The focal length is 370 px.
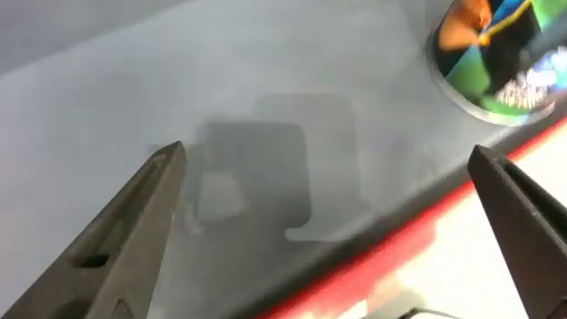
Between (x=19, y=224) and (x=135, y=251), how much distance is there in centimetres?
9.3

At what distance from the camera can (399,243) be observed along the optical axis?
0.15 m

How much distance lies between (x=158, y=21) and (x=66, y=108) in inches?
2.42

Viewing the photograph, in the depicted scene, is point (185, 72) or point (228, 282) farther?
point (185, 72)

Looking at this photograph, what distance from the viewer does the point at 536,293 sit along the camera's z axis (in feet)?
0.28

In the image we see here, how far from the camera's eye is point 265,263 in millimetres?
143

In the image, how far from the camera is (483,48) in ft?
0.49

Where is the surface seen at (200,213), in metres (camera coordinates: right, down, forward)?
(-0.034, 0.022, 0.151)

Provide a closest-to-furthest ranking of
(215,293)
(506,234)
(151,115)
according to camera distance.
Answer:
(506,234)
(215,293)
(151,115)

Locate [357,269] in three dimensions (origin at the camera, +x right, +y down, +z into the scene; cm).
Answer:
(3.0, 4.5, 14.6)

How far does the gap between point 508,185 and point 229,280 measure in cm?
10.1

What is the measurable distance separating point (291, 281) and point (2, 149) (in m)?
0.14

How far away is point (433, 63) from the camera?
0.18 metres

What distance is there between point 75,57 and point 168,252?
0.353 feet

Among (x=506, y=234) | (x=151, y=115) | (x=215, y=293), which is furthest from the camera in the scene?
(x=151, y=115)

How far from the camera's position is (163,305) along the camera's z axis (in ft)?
0.45

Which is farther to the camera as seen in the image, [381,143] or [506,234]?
[381,143]

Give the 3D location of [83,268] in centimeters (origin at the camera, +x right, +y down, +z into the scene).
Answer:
(-4.2, 2.3, 7.8)

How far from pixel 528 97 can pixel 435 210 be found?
0.07 m

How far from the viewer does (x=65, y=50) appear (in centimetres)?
18.3

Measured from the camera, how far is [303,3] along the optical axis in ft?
0.65

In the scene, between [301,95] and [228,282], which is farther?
[301,95]

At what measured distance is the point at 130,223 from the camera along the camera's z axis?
8.7 centimetres
